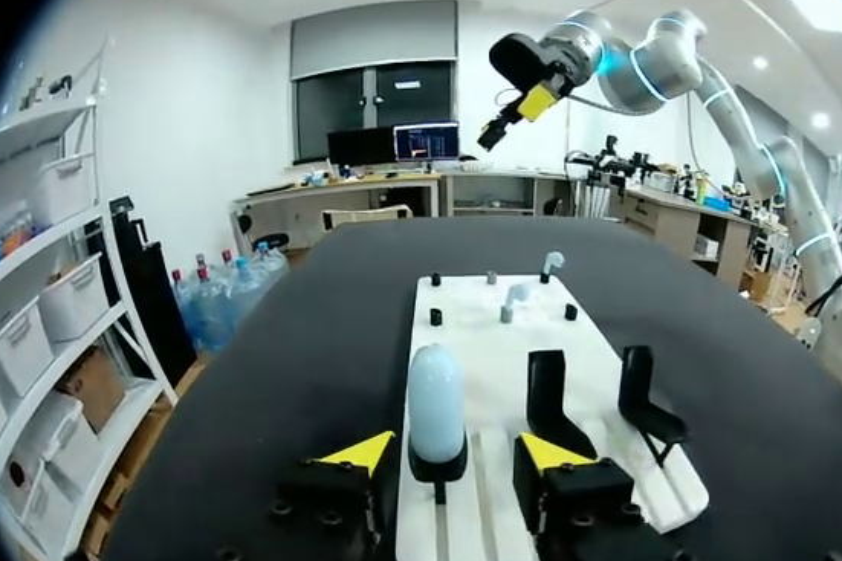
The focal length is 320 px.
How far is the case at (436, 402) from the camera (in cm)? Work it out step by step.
Actual size ~ 5.1 cm
Endpoints: (436, 344), (436, 463)
Size in the image = 463 - 344 = 119 px
Distance = focal length * actual size / size in the image = 320 * 5.1 / 119 = 13.7 cm
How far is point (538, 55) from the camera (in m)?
0.284
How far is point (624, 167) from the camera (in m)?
1.696
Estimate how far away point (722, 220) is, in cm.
152.2
